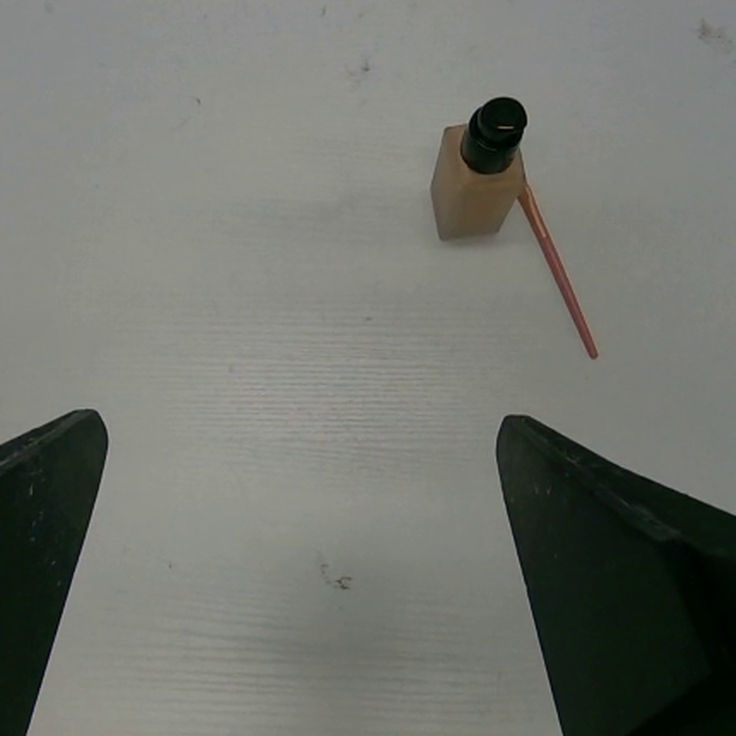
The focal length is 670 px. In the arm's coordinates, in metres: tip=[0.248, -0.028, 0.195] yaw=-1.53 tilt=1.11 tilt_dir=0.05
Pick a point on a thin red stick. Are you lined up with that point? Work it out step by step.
Thin red stick: pixel (584, 334)
Going straight down, the gripper lands at: (327, 467)
Offset right in the image ≈ 0.130 m
Offset up in the image ≈ 0.065 m
Image right, in the arm's axes = (cos(yaw), sin(yaw)) = (cos(-1.53), sin(-1.53)) = (0.041, -0.999)
Image up, in the arm's axes = (-sin(yaw), cos(yaw)) = (0.999, 0.041)
Move = offset right × image right + offset up × image up = 0.130 × (0.041, -0.999) + 0.065 × (0.999, 0.041) = (0.070, -0.127) m
Target = tip + move = (0.248, -0.028) + (0.070, -0.127) = (0.318, -0.155) m
Distance to move = √(0.070² + (-0.127)²) = 0.145 m
Lined up (within 0.02 m)? 0.145 ≥ 0.02, so no
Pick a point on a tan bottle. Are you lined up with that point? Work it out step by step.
Tan bottle: pixel (478, 180)
Going straight down, the gripper lands at: (327, 467)
Offset right in the image ≈ 0.067 m
Offset up in the image ≈ 0.116 m
Image right, in the arm's axes = (cos(yaw), sin(yaw)) = (cos(-1.53), sin(-1.53)) = (0.041, -0.999)
Image up, in the arm's axes = (-sin(yaw), cos(yaw)) = (0.999, 0.041)
Move = offset right × image right + offset up × image up = 0.067 × (0.041, -0.999) + 0.116 × (0.999, 0.041) = (0.119, -0.062) m
Target = tip + move = (0.248, -0.028) + (0.119, -0.062) = (0.367, -0.090) m
Distance to move = √(0.119² + (-0.062)²) = 0.134 m
Lined up (within 0.02 m)? 0.134 ≥ 0.02, so no
